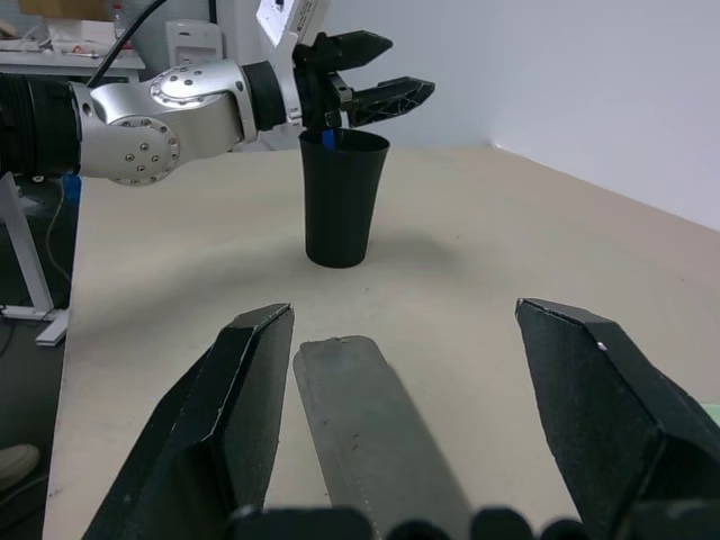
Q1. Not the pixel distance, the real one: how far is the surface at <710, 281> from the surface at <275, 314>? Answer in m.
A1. About 0.548 m.

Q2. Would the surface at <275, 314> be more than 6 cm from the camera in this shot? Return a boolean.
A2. True

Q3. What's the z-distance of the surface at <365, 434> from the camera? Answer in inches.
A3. About 8.7 in.

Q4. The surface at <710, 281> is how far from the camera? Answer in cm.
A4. About 46.6 cm.

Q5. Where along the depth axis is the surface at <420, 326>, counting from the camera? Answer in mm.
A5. About 350 mm.

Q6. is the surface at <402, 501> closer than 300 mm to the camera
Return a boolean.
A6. True

